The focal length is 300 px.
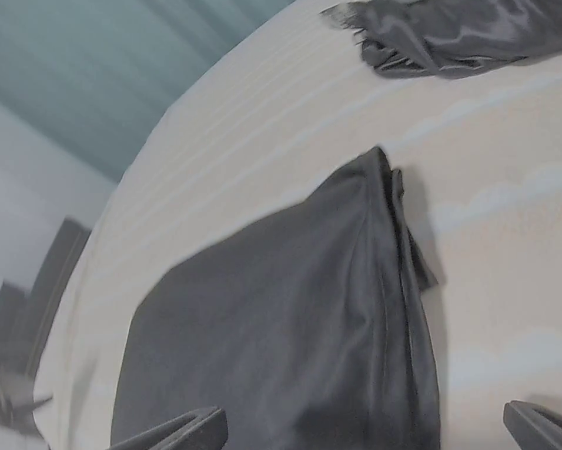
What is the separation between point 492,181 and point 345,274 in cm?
9.1

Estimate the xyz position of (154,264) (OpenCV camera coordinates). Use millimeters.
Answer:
(-174, 50, 415)

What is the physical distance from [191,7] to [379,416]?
71.14 inches

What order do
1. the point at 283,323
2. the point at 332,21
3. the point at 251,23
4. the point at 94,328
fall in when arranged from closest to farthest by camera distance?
1. the point at 283,323
2. the point at 332,21
3. the point at 94,328
4. the point at 251,23

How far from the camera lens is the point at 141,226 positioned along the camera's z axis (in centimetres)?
57.9

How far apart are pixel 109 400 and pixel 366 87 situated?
45.2cm

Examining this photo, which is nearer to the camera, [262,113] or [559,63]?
[559,63]

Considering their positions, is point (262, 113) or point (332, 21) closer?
point (332, 21)

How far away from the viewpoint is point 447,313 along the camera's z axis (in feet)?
0.380

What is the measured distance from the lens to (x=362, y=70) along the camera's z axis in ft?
0.972

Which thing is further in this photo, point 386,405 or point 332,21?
point 332,21

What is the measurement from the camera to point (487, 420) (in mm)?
81

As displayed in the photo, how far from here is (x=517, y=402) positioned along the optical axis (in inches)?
2.69

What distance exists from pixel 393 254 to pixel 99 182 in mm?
2844

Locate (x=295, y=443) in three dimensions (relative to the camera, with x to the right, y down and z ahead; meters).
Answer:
(0.002, 0.099, 0.119)

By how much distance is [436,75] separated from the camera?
0.208m

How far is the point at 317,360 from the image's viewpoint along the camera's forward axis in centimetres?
13.7

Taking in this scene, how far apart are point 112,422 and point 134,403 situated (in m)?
0.065

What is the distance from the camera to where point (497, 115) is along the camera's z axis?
0.149m

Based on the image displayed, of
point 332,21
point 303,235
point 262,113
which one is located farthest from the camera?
point 262,113

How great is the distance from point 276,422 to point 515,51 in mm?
263

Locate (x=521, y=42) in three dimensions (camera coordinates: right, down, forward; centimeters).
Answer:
(14.5, -12.4, 14.2)

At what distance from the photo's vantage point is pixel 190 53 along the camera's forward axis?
62.95 inches
